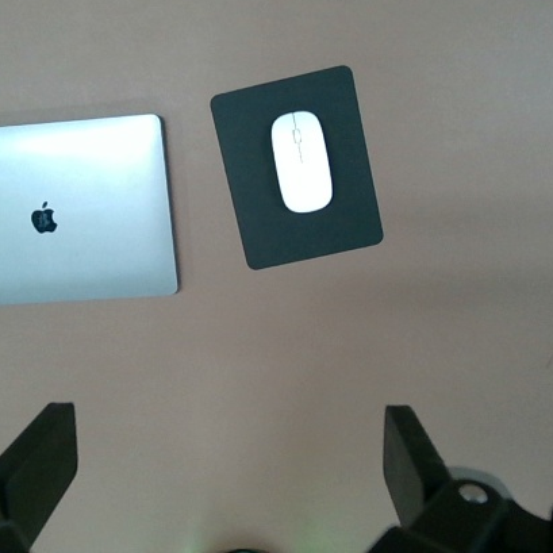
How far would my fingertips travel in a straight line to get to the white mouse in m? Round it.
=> 0.45 m
